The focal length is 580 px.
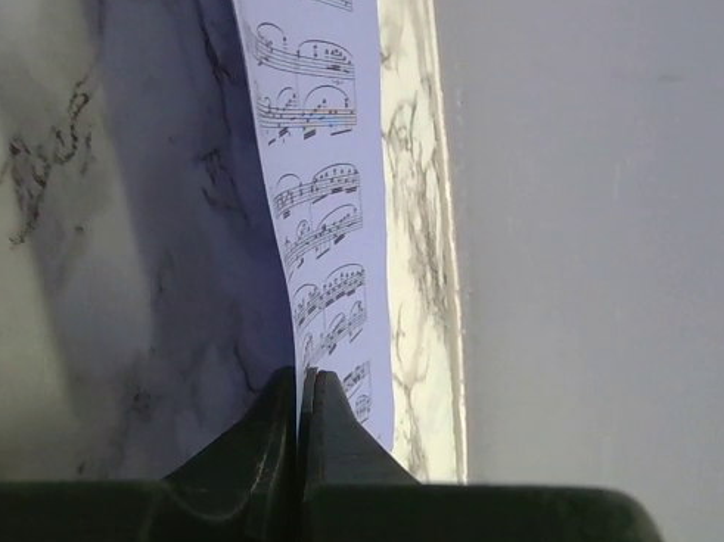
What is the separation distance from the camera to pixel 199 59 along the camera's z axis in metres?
0.17

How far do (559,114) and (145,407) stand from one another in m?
0.31

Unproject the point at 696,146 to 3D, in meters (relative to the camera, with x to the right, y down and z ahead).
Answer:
(0.190, -0.070, 0.341)

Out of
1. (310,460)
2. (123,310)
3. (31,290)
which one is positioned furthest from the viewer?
(123,310)

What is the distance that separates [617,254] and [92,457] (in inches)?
13.42

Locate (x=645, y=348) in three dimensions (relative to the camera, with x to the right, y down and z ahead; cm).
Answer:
(19.1, 5.3, 39.5)

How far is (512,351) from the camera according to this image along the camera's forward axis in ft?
1.45

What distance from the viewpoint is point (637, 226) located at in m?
0.37

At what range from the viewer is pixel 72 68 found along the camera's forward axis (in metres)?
0.13

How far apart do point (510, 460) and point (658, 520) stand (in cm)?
11.4

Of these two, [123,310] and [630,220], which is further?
[630,220]

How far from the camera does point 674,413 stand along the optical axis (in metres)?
0.40

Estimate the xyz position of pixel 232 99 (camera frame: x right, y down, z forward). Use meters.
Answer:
(-0.040, -0.053, 0.180)

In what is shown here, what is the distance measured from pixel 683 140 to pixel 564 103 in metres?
0.07

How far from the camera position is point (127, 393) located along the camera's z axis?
146mm

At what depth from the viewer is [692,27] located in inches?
12.72

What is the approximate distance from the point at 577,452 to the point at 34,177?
0.43 meters

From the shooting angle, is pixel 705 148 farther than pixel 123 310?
Yes

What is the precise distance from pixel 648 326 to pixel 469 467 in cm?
19.9

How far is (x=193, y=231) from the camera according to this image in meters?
0.17

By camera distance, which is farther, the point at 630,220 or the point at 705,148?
the point at 630,220

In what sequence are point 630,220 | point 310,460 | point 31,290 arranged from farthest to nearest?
point 630,220
point 31,290
point 310,460

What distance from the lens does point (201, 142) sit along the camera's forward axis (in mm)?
168
